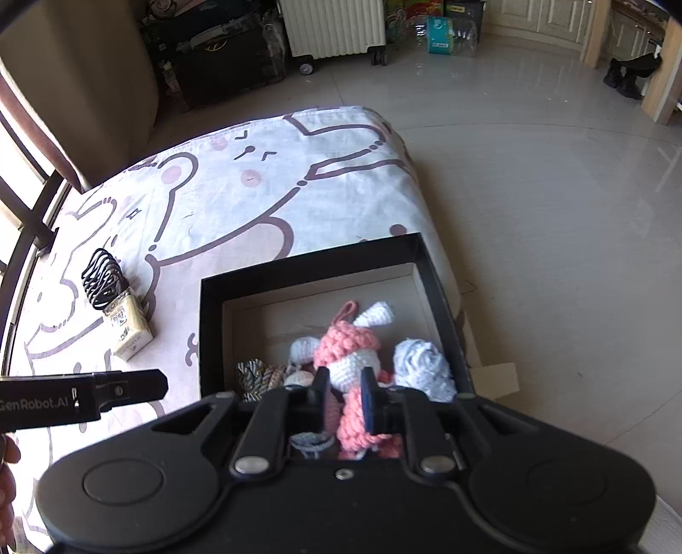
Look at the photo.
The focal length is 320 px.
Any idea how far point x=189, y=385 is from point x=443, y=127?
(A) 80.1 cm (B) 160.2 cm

(A)

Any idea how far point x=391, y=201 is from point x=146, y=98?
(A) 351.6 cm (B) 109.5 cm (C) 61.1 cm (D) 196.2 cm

(B)

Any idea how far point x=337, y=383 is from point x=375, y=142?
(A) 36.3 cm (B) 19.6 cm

(A)

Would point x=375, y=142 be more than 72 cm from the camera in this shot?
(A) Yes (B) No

(B)

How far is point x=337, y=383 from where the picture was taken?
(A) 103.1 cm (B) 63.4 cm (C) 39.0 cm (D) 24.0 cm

(D)

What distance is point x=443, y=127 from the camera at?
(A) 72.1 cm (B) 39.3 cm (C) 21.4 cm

(A)

